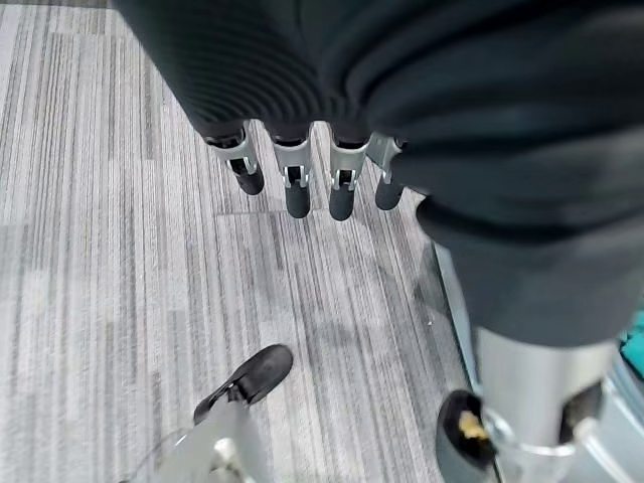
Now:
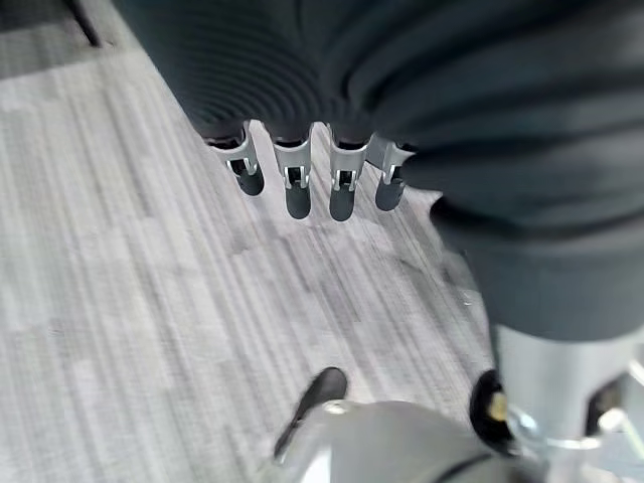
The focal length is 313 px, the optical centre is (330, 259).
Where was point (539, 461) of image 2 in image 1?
moved
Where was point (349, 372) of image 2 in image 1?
[297, 356]
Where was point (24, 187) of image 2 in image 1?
[43, 101]
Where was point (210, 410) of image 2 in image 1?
[148, 353]
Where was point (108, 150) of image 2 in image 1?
[132, 91]
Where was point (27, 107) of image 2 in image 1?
[72, 35]
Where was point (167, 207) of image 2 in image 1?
[170, 155]
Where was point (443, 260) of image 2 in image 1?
[419, 276]
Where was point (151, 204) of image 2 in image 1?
[156, 148]
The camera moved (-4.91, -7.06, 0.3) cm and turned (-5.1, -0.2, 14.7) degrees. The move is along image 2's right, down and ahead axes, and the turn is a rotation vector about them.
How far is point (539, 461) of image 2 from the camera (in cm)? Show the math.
Match in image 1: it moved, so can't triangulate
Depth ≈ 12.0 cm
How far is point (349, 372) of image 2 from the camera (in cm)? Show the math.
Match in image 1: (297, 356)
Lens distortion: small
Corrected for the turn = (297, 356) rotated by (5.1, 0.2, -14.7) degrees = (320, 331)
Shift in y = 331 - 372 = -41 px
Pixels from centre = 331 - 259 = 72 px
Depth = (focal length × move down - pixels from centre × move ahead) / shift = (313 × (-7.06) - 72 × 0.3) / (-41) = (-2209.78 - 21.6) / (-41) = -2231.38 / (-41) = 54.4 cm
